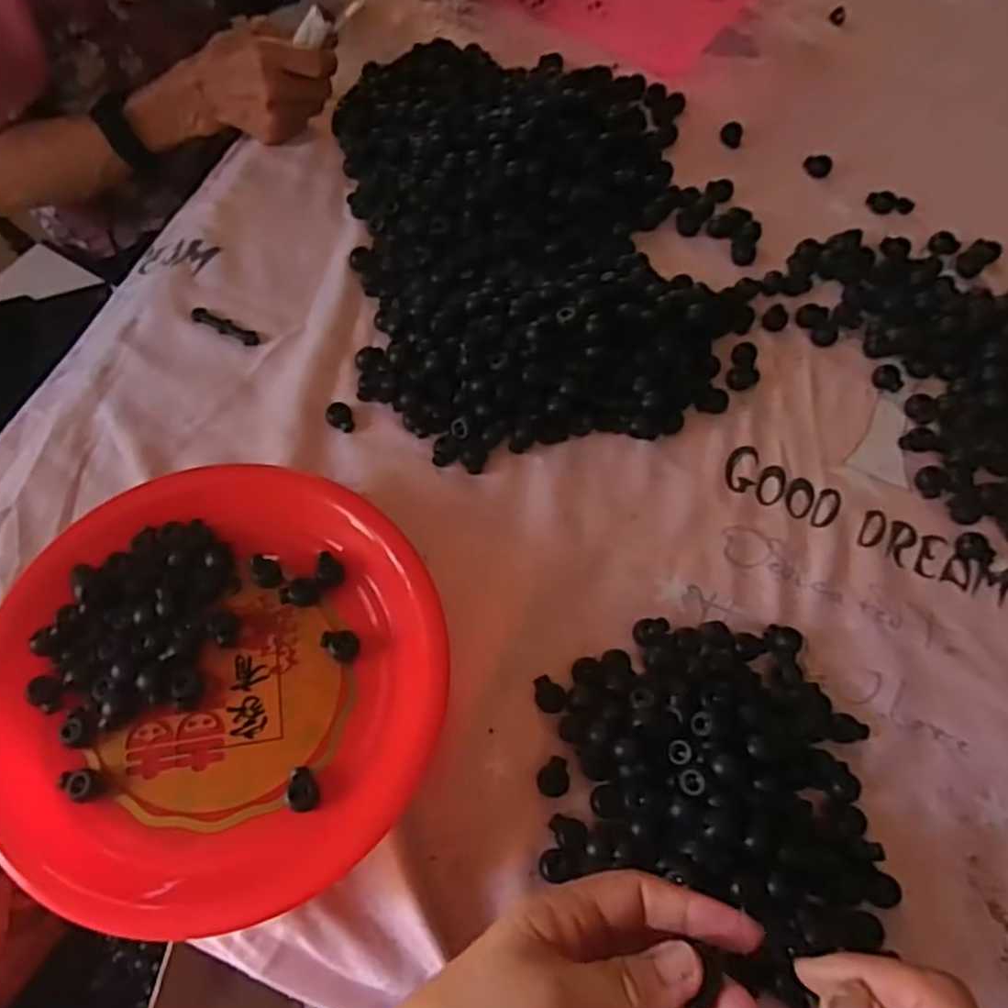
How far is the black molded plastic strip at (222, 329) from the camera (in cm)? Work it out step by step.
Edges: (191, 310), (260, 344)
Actual size: about 5.8 cm
Size in pixels = sqrt((260 - 191)^2 + (344 - 310)^2) = 77 px
Focal length: about 720 px
Distance = focal length * actual size / size in pixels = 720 * 5.8 / 77 = 54.2 cm
